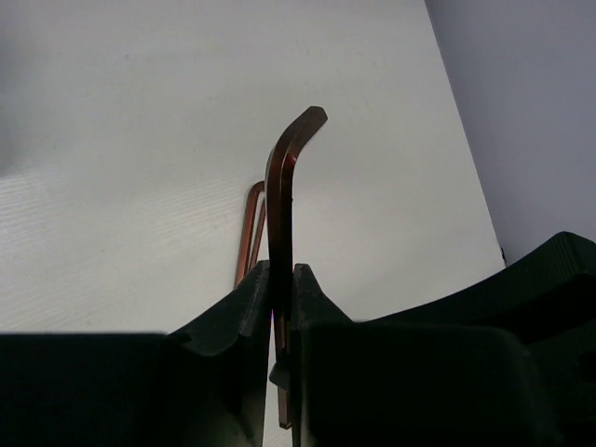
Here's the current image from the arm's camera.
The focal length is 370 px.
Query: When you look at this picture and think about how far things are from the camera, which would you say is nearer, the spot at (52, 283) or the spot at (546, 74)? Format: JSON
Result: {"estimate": "spot at (52, 283)"}
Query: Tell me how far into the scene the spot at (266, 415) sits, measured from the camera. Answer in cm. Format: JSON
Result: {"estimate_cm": 37.5}
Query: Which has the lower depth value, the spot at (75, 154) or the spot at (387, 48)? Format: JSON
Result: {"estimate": "spot at (75, 154)"}
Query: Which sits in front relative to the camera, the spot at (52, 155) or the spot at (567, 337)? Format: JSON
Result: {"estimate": "spot at (567, 337)"}
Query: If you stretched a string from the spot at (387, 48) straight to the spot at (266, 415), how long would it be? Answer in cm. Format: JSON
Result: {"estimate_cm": 50.2}
